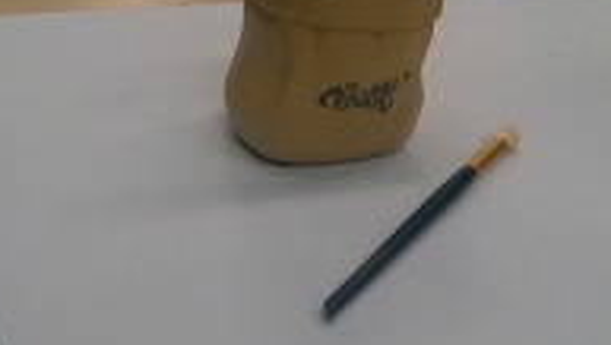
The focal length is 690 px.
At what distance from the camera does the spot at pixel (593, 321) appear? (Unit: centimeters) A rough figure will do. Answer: 23 centimeters
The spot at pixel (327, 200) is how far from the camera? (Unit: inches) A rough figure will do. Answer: 11 inches
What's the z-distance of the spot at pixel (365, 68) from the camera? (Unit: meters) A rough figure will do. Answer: 0.27 meters
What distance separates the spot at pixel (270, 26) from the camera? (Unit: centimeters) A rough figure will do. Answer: 26 centimeters
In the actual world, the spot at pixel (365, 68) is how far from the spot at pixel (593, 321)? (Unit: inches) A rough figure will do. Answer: 5 inches
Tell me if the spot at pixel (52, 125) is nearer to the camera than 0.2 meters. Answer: no
